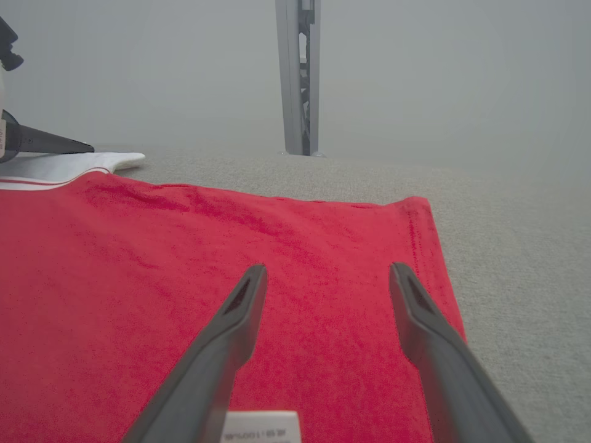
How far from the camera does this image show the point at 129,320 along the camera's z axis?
14.9 cm

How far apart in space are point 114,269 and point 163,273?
0.095ft

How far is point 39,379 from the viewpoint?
0.411 ft

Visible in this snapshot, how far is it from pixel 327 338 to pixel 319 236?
7.8cm

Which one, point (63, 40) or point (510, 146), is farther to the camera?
point (63, 40)

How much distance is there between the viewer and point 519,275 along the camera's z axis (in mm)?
176

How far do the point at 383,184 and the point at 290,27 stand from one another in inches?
16.19

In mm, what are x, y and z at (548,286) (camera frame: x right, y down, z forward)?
(155, 39, 168)

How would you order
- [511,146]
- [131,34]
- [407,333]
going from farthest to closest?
[131,34], [511,146], [407,333]

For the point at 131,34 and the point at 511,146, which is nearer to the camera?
the point at 511,146

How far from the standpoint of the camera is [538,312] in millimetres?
151

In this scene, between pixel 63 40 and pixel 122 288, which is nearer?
pixel 122 288

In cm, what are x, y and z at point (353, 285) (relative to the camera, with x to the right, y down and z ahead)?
(3.2, 3.6, 16.6)

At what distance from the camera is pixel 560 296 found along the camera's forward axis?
0.161 meters

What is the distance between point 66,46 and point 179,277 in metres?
0.724

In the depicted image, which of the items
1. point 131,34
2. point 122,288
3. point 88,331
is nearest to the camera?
point 88,331

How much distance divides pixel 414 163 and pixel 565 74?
282 mm

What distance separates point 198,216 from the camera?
22.5cm

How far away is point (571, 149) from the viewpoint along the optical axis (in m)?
0.528

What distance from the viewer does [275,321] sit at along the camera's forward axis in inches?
5.78

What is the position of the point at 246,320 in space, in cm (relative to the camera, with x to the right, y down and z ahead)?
(-1.3, 2.6, 8.0)

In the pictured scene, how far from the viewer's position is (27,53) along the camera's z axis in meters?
0.679

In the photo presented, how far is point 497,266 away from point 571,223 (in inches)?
4.33
